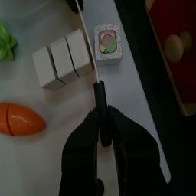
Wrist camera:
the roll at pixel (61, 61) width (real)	2.2 centimetres
